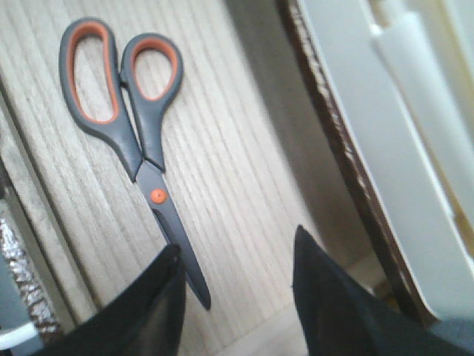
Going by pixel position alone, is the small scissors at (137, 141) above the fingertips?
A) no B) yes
B
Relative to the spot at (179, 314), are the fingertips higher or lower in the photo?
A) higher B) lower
A
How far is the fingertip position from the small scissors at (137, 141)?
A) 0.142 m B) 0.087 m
A
